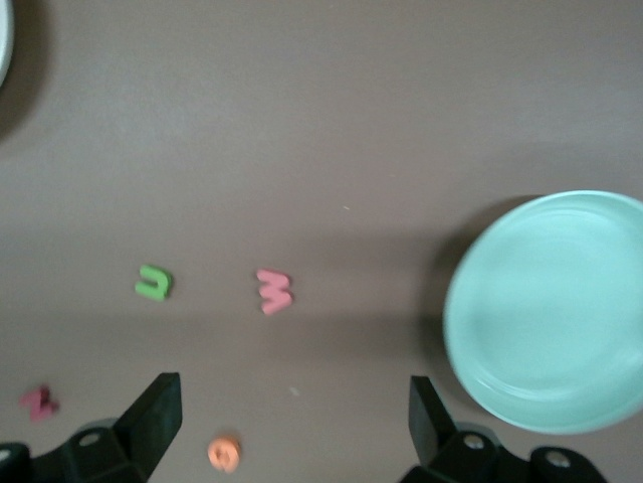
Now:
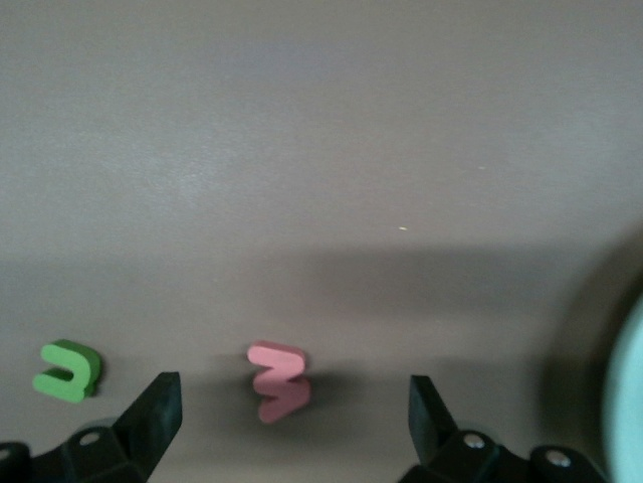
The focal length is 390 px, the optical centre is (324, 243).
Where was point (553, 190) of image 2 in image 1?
[430, 189]
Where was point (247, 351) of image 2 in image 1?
[256, 272]
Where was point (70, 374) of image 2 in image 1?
[156, 284]
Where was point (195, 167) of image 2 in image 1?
[229, 169]
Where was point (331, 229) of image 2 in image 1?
[305, 207]
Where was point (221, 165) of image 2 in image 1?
[244, 168]
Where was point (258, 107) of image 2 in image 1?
[266, 135]
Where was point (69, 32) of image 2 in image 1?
[156, 87]
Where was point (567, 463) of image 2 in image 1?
on the gripper
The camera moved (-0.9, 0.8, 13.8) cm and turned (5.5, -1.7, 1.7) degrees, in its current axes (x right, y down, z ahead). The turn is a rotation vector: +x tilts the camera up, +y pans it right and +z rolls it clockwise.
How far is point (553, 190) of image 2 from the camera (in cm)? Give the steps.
Same point in image 1: (430, 189)
Lens distortion: small
With the camera's turn undone = (430, 189) rotated by (-5.5, 1.7, -1.7) degrees = (440, 223)
Disparity in x = 440 - 553 = -113 px
Pixels from centre = 440 - 324 = 116 px
Depth = (focal length × move right - pixels from centre × move ahead) / disparity = (390 × (-0.9) - 116 × 13.8) / (-113) = (-351 - 1600.8) / (-113) = -1951.8 / (-113) = 17.3 cm
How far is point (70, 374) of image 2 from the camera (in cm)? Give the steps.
Same point in image 1: (156, 284)
Lens distortion: small
With the camera's turn undone = (156, 284) rotated by (-5.5, 1.7, -1.7) degrees = (169, 326)
Disparity in x = 169 - 70 = 99 px
Pixels from centre = 169 - 324 = -155 px
Depth = (focal length × move right - pixels from centre × move ahead) / disparity = (390 × (-0.9) - (-155) × 13.8) / 99 = (-351 - (-2139)) / 99 = 1788 / 99 = 18.1 cm
